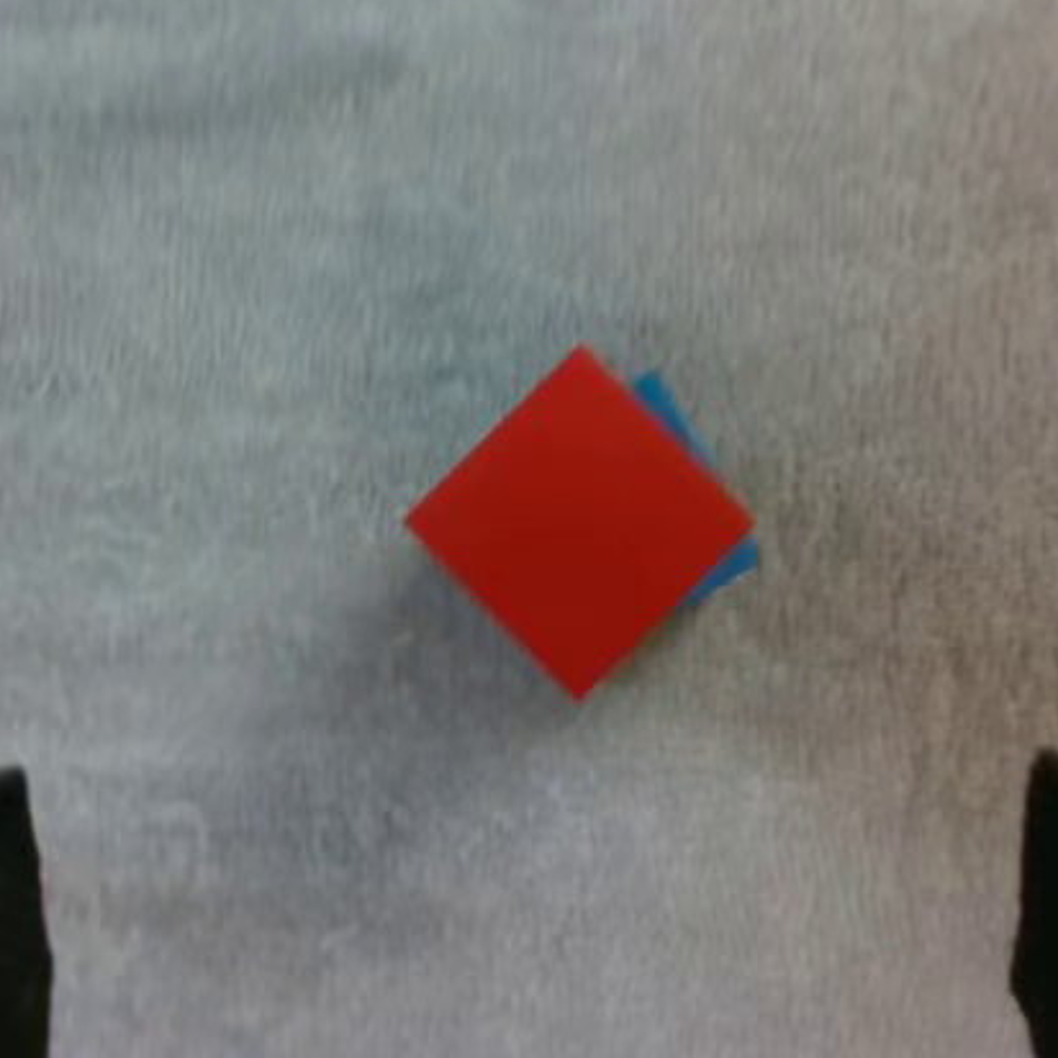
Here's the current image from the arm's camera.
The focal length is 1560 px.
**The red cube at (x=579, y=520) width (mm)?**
Something like 38 mm.

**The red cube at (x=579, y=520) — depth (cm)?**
Its depth is about 23.9 cm.

